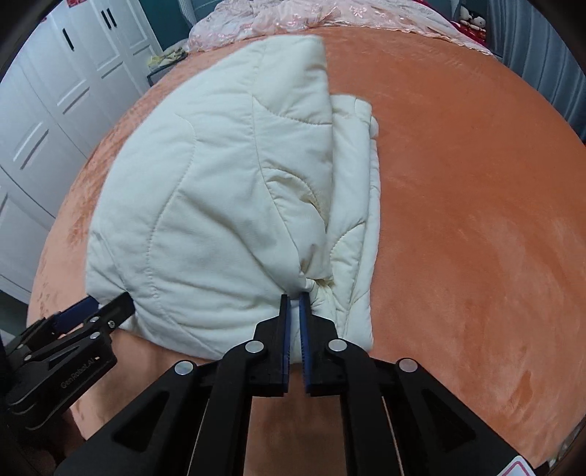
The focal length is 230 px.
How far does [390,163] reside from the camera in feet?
0.704

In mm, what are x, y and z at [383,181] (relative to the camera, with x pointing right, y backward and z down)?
(88, -204, -64)

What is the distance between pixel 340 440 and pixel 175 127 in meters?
0.243

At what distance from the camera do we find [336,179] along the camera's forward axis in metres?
0.161

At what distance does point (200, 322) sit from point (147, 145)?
13.0 centimetres

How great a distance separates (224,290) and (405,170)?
205 millimetres

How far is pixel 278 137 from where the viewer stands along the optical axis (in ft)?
0.405

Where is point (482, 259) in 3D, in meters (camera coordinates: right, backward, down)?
(0.164, -0.147, 0.011)

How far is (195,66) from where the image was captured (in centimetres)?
62.4

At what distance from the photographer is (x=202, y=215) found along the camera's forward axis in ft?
0.385

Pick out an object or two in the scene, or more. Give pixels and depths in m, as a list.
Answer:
- garment (201, 183): 0.114 m

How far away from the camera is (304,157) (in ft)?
0.420

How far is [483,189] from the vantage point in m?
0.178

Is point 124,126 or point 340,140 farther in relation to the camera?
point 124,126

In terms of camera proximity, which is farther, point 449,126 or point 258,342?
point 449,126

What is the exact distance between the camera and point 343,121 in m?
0.181

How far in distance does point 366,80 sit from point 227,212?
396 millimetres
